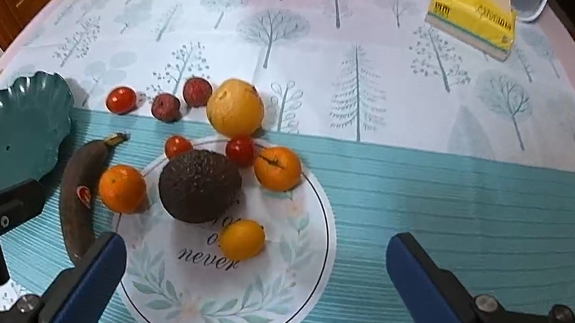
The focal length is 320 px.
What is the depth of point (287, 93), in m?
0.346
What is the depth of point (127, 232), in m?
0.273
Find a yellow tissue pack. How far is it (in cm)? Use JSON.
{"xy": [465, 14], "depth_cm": 34.3}
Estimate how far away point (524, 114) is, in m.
0.296
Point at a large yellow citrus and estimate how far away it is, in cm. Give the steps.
Location: (235, 107)
Opposite edges: (224, 135), (247, 82)
Size in pixels = √((247 - 224)² + (135 - 82)²) = 58 px
Real size ≈ 5.2 cm
Depth = focal length × real size / size in pixels = 320 × 5.2 / 58 = 28.7 cm
